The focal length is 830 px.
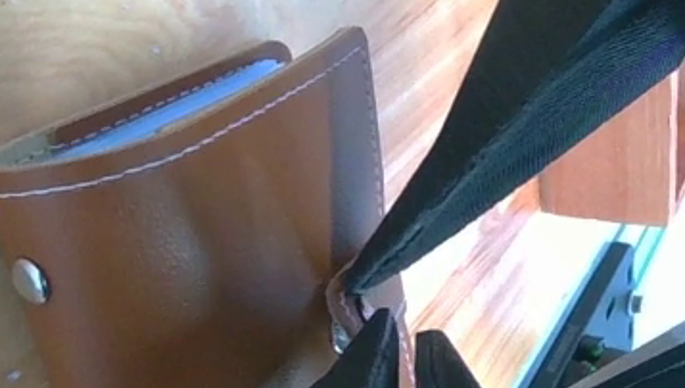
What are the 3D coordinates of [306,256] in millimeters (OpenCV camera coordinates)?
(-6, 11, 141)

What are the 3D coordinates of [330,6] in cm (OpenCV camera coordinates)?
(-0.2, -4.1, 18.5)

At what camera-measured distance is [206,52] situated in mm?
153

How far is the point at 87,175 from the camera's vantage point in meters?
0.107

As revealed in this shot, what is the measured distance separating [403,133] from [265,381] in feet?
0.324

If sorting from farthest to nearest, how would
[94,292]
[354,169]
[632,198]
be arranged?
[632,198]
[354,169]
[94,292]

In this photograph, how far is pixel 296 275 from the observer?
0.139m

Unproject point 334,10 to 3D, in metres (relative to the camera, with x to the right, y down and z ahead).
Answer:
(-0.001, -0.040, 0.186)

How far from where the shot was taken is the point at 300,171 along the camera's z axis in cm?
13.6

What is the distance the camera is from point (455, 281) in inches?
10.09

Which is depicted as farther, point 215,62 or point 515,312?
point 515,312

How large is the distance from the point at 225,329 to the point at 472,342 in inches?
6.32

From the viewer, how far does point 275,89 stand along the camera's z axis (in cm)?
12.9

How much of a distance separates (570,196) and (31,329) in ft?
0.731

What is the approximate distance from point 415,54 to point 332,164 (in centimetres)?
8.4

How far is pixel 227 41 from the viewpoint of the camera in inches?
6.20

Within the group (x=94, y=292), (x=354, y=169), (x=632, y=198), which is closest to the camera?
(x=94, y=292)

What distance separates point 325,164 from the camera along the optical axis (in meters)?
0.142

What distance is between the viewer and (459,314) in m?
0.261

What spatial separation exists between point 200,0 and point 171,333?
62 mm

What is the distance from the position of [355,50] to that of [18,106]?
57 mm

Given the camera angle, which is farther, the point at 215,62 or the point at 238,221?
the point at 215,62
